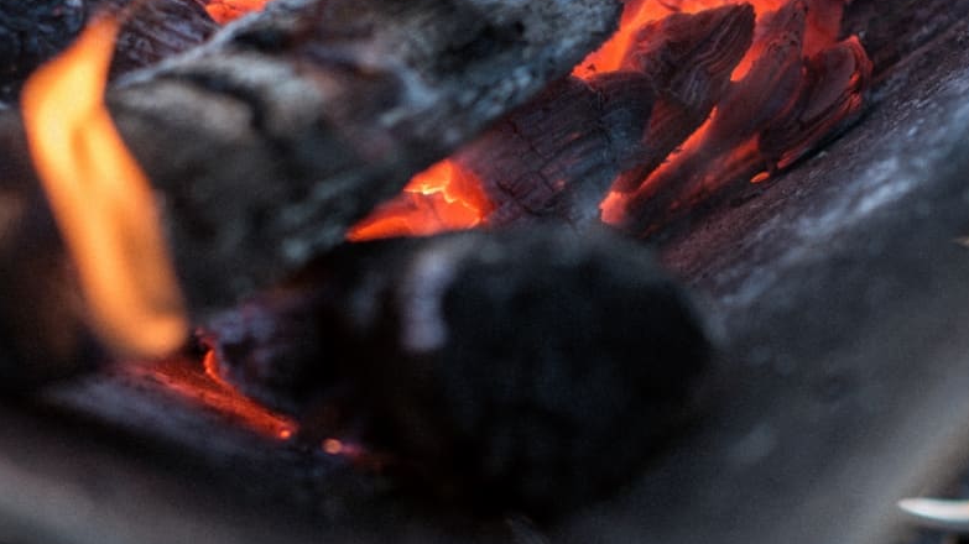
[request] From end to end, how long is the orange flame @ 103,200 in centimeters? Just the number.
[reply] 8.3
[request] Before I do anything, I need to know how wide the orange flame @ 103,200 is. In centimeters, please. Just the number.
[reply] 2.6
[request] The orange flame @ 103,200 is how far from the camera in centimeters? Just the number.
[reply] 50.0
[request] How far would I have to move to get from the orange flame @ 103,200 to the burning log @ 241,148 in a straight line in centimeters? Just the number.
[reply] 4.1
